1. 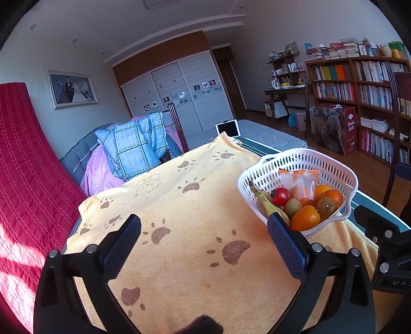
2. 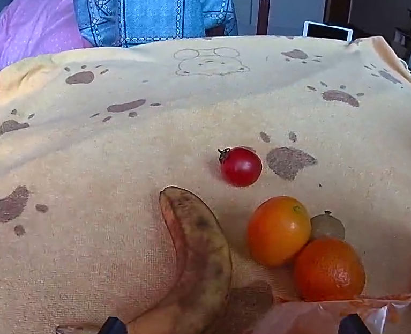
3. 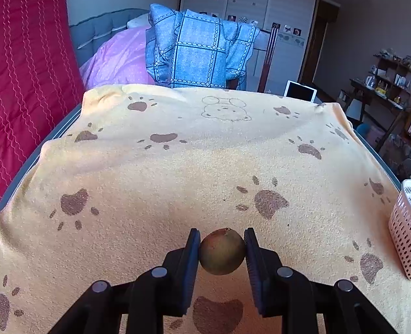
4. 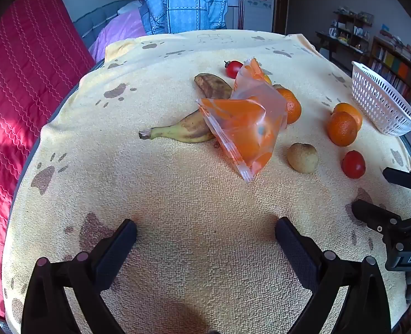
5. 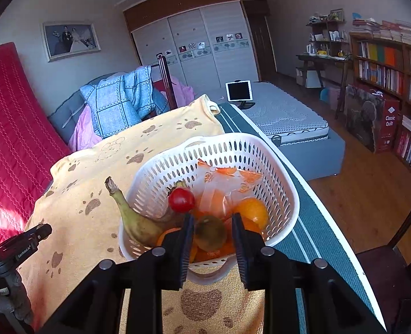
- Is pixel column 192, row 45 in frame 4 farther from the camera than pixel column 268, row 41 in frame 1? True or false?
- False
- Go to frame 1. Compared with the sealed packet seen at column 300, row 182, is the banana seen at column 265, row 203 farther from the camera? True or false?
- False
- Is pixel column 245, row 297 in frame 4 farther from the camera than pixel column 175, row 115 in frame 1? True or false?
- False
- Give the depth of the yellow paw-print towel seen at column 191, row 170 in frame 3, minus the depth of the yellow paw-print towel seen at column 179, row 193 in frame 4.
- 12.8 centimeters
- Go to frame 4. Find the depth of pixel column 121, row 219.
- 10.9 centimeters
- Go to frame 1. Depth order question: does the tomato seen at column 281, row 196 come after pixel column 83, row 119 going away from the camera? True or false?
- False
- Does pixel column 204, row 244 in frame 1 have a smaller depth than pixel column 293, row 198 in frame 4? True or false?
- False
